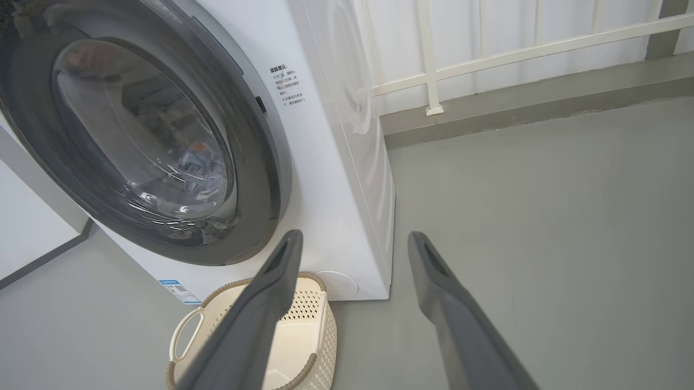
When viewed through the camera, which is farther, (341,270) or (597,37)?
(597,37)

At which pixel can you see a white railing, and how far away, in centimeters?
(515, 53), 92.4 centimeters

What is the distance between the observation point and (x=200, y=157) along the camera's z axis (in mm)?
503

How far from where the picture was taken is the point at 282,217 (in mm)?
391

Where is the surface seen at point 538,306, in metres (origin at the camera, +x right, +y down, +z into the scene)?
(0.331, 0.196, 0.445)

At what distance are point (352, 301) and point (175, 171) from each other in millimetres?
455

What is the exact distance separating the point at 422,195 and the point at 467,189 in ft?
0.419

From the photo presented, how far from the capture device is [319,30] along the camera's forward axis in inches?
12.98

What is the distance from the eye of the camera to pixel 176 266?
0.579 metres

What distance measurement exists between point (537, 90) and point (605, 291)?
0.840 m

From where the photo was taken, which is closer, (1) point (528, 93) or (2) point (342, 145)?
(2) point (342, 145)

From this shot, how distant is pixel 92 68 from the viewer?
35.6 cm

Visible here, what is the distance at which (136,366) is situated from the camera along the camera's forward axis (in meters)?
0.598

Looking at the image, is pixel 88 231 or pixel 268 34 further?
pixel 88 231

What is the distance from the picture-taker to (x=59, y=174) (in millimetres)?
422

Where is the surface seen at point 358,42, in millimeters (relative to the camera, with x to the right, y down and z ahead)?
(24, -320, 554)

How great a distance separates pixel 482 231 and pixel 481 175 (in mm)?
246

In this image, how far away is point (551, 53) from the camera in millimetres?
914
